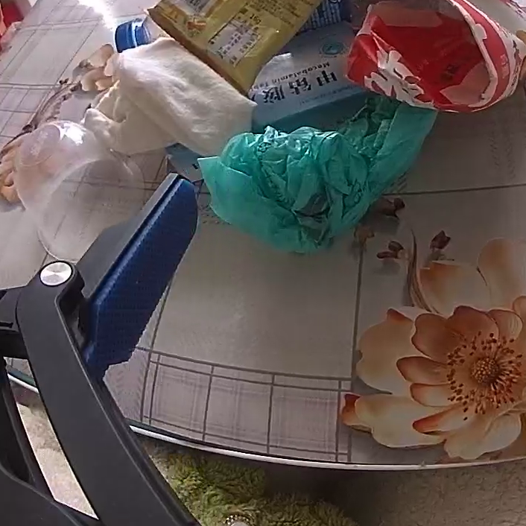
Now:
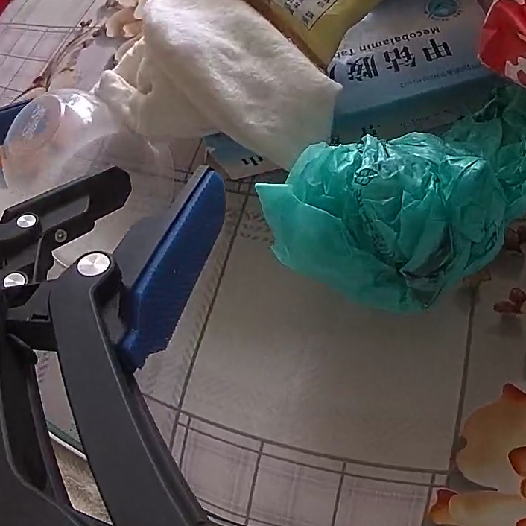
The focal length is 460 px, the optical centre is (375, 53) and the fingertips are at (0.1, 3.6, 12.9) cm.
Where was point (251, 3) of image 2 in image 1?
[193, 52]
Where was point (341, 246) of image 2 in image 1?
[253, 195]
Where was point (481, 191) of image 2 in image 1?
[339, 154]
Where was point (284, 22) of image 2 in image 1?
[217, 64]
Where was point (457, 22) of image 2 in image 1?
[343, 57]
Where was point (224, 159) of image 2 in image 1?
[180, 164]
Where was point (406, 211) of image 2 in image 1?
[290, 167]
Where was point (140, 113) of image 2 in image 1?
[117, 136]
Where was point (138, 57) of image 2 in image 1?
[113, 97]
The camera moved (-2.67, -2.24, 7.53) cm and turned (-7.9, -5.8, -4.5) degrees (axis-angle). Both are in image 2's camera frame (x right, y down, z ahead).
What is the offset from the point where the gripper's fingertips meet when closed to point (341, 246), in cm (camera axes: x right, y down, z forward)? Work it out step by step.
Match in image 1: (253, 195)
Lens distortion: large, but it mostly cancels out here
With the camera's turn undone = (253, 195) rotated by (7.9, 5.8, 4.5) degrees = (297, 118)
Parallax in y = 118 − 246 = -128 px
Pixels from centre = 118 − 53 = 65 px
Depth = (focal length × move down − pixels from centre × move ahead) / parallax = (460 × (-2.24) − 65 × 7.53) / (-128) = (-1030.4 − 489.45) / (-128) = -1519.85 / (-128) = 11.9 cm
Right of the camera ≈ -0.9 cm
Down from the camera ≈ 5.3 cm
From the fingertips = (right, down, depth) − fingertips = (-0.9, 5.3, 11.9) − (0.1, 3.6, 12.9) = (-1.0, 1.7, -1.0) cm
Between the fingers? maybe
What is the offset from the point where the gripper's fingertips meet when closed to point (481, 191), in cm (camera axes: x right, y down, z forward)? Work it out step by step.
Match in image 1: (339, 154)
Lens distortion: small
With the camera's turn undone = (339, 154) rotated by (7.9, 5.8, 4.5) degrees = (381, 88)
Parallax in y = 88 − 191 = -103 px
Pixels from centre = 88 − 53 = 35 px
Depth = (focal length × move down − pixels from centre × move ahead) / parallax = (460 × (-2.24) − 35 × 7.53) / (-103) = (-1030.4 − 263.55) / (-103) = -1293.95 / (-103) = 12.6 cm
Right of the camera ≈ 3.0 cm
Down from the camera ≈ 4.0 cm
From the fingertips = (right, down, depth) − fingertips = (3.0, 4.0, 12.6) − (0.1, 3.6, 12.9) = (2.9, 0.4, -0.3) cm
Between the fingers? maybe
